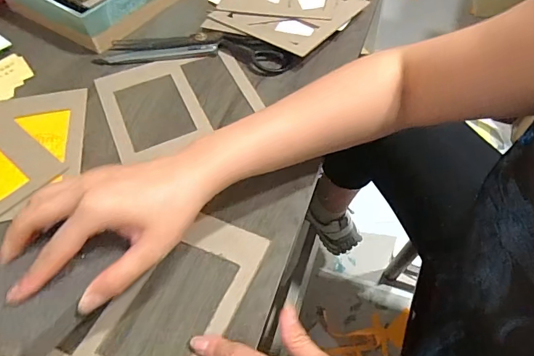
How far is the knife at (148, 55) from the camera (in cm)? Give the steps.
Edges: (95, 59), (218, 51)
Real size across the view ≈ 16.2 cm
Apparent size = √((218 − 95)² + (59 − 51)²) = 123 px
Focal length ≈ 410 px
Distance from the camera = focal length × real size / apparent size = 410 × 16.2 / 123 = 54.0 cm
